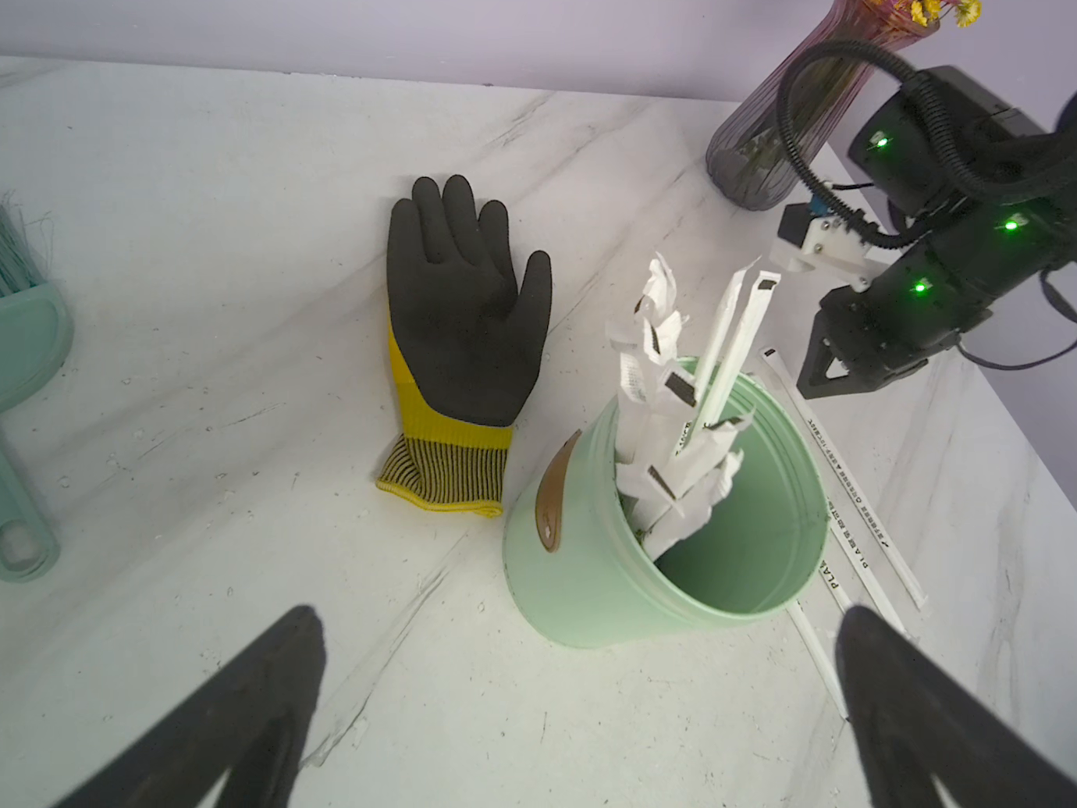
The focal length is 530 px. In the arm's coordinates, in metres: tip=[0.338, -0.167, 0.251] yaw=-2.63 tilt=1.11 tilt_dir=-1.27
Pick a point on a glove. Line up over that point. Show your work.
Glove: at (458, 315)
Going straight down, the gripper lands at: (420, 691)
Error right in the image: about -0.012 m, after correcting for the viewing angle (in raw pixels, the point is right of the landing spot)
Error up in the image: about 0.205 m
Image right, in the arm's axes = (cos(yaw), sin(yaw)) = (cos(-2.63), sin(-2.63)) = (-0.872, -0.490)
Image up, in the arm's axes = (-sin(yaw), cos(yaw)) = (0.490, -0.872)
Move = error right * image right + error up * image up = -0.012 * (-0.872, -0.490) + 0.205 * (0.490, -0.872) = (0.111, -0.173) m
New position = tip + move = (0.338, -0.167) + (0.111, -0.173) = (0.449, -0.340) m
Length of the move = sqrt(0.111^2 + (-0.173)^2) = 0.206 m
Lined up to begin with (within 0.02 m)? 0.206 >= 0.02, so no
